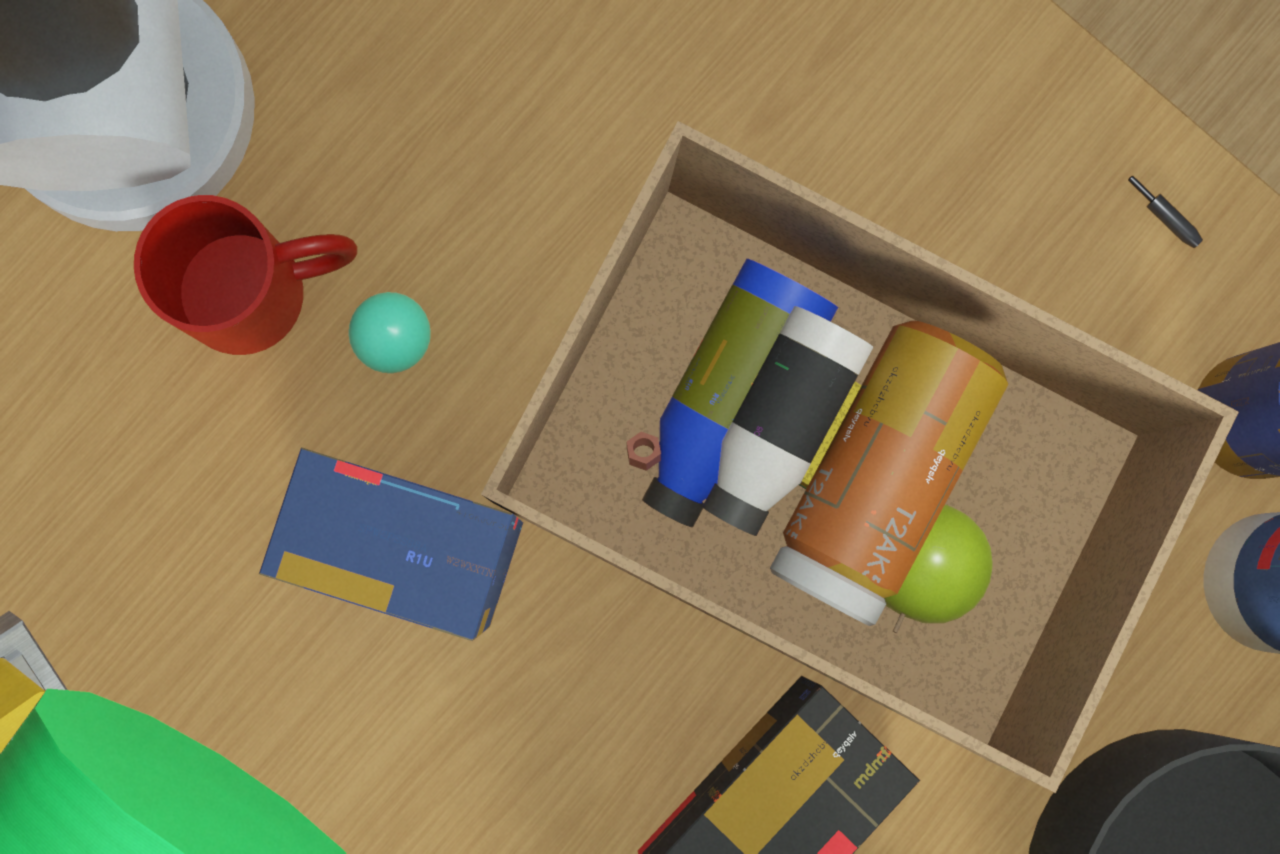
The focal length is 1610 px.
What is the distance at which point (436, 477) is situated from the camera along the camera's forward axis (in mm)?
865

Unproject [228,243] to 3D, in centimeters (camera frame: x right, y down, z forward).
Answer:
(-22.2, -9.9, 86.7)

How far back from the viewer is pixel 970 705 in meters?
0.864

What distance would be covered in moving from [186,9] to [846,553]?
17.53 inches

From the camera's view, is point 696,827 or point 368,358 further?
point 368,358

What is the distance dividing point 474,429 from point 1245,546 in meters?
0.410

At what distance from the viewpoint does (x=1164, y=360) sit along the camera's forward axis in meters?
0.888

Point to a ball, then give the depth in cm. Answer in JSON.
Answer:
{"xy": [389, 332], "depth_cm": 82.8}

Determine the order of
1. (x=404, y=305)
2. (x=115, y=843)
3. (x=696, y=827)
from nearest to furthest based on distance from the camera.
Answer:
(x=115, y=843) < (x=696, y=827) < (x=404, y=305)

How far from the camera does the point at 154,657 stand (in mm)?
851

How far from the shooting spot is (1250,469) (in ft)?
2.788

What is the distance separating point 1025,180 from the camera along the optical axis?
2.930ft

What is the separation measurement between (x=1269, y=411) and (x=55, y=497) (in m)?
0.623

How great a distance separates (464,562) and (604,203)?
260mm

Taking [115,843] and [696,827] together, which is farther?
[696,827]

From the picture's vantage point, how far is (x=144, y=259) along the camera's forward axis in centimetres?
78.9

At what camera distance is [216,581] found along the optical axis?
0.856 meters

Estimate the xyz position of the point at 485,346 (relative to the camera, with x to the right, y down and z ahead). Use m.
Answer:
(-0.084, -0.044, 0.872)

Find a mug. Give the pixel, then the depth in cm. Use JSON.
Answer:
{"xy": [226, 272], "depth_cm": 86.6}
